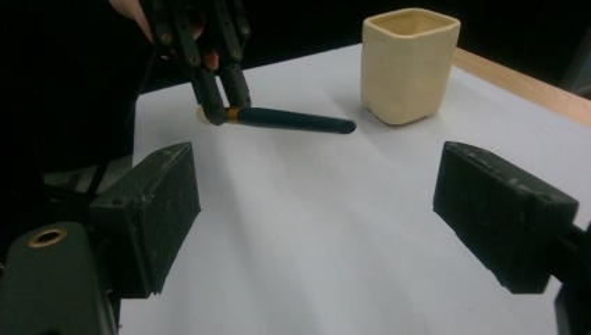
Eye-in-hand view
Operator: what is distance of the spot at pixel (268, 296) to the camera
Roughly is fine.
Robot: approximately 9 inches
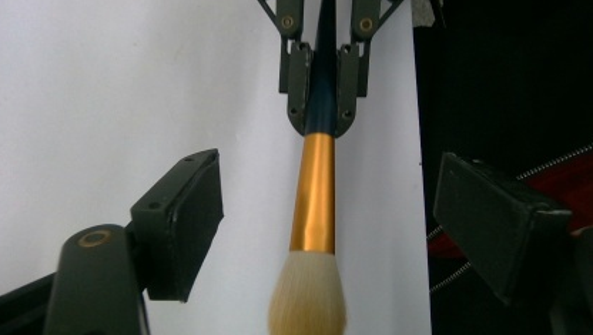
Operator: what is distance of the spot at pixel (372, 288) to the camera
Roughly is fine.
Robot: approximately 9 inches
